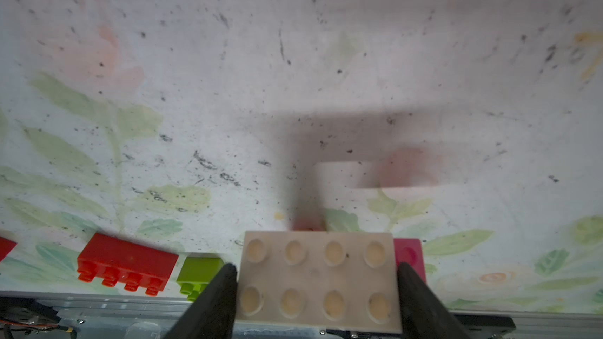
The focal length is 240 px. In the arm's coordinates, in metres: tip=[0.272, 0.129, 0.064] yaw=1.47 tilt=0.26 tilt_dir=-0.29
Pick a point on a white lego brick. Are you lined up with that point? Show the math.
White lego brick: at (320, 279)
Spot straight below the gripper: (323, 171)
Offset right in the image ≈ 0.001 m
Offset up in the image ≈ 0.014 m, ignoring height (the point only appears below the landing spot because of the viewpoint)
Image right, in the arm's axes = (cos(yaw), sin(yaw)) = (cos(1.47), sin(1.47)) = (0.101, 0.995)
Image up, in the arm's axes = (-sin(yaw), cos(yaw)) = (-0.995, 0.101)
Move = offset right × image right + offset up × image up = 0.001 × (0.101, 0.995) + 0.014 × (-0.995, 0.101) = (-0.014, 0.002) m
New position = tip + move = (0.272, 0.129) + (-0.014, 0.002) = (0.258, 0.131) m
Length of the move = √((-0.014)² + 0.002²) = 0.014 m
Lined up (within 0.02 m)? 0.014 < 0.02, so yes
